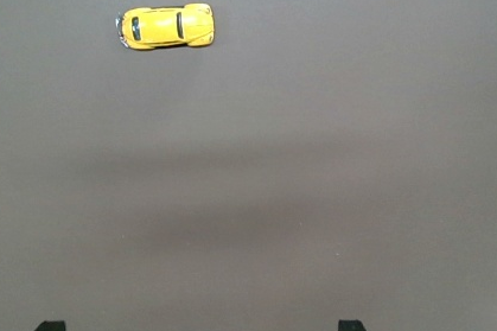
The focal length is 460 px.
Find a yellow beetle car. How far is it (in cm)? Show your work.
Location: (146, 29)
Opposite edges: (118, 30), (212, 23)
Size in the image = √((212 − 118)² + (30 − 23)²) = 94 px
Actual size ≈ 11.0 cm
Distance from the camera = focal length × actual size / size in the image = 460 × 11.0 / 94 = 53.8 cm
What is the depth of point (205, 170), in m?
0.592
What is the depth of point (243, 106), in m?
0.573
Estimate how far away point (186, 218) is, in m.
0.608
